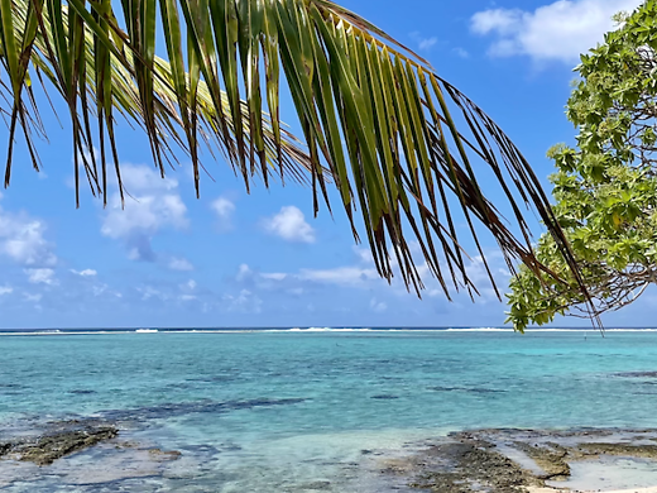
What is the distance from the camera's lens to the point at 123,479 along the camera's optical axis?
12.0 m

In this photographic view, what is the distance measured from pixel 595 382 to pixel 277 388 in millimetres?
11885

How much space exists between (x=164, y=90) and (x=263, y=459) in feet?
39.6

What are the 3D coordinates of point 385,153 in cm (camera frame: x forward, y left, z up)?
(163, -11, 18)

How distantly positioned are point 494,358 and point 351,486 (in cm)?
4332

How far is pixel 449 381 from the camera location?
32092mm

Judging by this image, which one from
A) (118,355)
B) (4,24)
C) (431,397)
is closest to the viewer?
(4,24)

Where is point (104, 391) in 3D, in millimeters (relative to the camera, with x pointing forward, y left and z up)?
(26991, 7222, -4646)

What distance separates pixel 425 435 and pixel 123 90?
14.6m

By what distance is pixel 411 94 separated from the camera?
1.70 metres

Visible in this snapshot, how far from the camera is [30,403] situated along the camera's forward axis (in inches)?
890

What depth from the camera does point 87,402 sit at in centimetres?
2314

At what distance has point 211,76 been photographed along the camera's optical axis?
1679 millimetres

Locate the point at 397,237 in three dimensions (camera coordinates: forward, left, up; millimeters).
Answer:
(1598, -125, 18)

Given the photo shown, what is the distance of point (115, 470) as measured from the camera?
12724mm

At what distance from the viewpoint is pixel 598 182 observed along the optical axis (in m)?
7.14

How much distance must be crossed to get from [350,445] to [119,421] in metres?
6.51

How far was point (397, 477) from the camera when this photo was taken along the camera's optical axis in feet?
39.5

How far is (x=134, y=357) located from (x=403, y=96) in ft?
173

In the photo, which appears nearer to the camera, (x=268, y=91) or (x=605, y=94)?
(x=268, y=91)

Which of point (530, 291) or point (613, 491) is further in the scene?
point (613, 491)

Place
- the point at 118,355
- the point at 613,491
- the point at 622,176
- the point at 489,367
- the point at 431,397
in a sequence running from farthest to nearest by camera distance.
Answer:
the point at 118,355
the point at 489,367
the point at 431,397
the point at 613,491
the point at 622,176

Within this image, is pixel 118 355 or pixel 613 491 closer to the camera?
pixel 613 491
